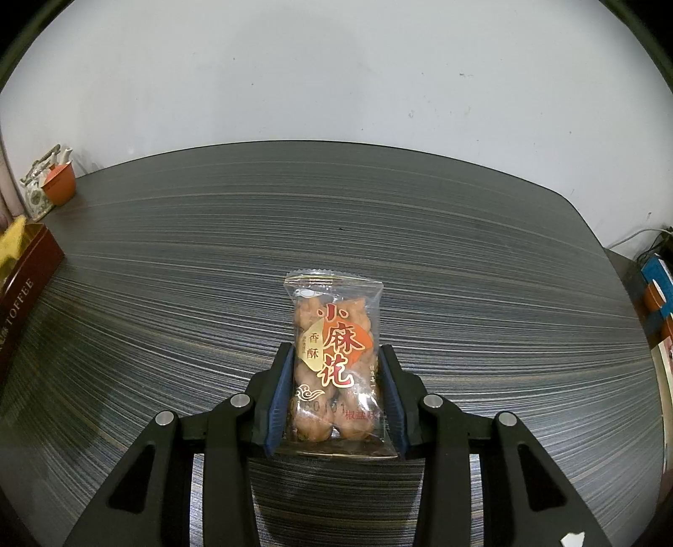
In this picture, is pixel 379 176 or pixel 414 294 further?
pixel 379 176

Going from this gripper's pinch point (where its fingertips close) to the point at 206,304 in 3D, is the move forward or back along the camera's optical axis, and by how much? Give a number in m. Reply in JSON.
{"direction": "forward", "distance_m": 0.021}

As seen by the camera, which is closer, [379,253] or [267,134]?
[379,253]

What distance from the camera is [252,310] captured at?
0.492 feet

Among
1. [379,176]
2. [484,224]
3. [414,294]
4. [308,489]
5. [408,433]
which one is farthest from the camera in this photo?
[379,176]

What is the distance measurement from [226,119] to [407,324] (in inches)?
14.78

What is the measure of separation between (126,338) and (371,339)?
0.512 ft

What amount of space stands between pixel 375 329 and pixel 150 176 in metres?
0.374

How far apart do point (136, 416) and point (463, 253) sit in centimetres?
25.2

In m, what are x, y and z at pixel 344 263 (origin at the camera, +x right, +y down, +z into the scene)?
(0.007, -0.016, 0.176)

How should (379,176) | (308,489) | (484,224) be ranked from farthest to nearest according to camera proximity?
(379,176), (484,224), (308,489)

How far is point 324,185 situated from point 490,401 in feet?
0.746

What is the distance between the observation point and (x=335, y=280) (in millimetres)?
135

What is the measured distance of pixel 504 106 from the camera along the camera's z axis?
23.7 centimetres

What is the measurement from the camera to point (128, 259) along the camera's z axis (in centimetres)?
17.5

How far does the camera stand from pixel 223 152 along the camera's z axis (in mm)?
311

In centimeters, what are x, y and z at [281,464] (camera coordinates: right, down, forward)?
(-2.5, 8.1, 9.8)

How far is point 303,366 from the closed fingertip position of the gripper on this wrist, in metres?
0.031

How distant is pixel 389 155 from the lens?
0.992ft

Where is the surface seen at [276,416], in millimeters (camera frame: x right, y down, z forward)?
(-19, 41, 74)

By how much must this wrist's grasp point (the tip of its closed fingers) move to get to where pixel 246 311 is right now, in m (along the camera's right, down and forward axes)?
(-0.054, -0.022, 0.020)

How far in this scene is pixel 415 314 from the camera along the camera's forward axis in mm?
152

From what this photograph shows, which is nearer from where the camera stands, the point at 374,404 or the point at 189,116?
the point at 374,404

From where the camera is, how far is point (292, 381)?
0.100 m

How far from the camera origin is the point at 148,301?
0.150 metres

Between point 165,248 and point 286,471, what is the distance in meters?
0.189

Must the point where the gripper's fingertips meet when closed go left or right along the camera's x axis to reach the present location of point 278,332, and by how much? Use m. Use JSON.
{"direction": "left", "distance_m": 0.033}
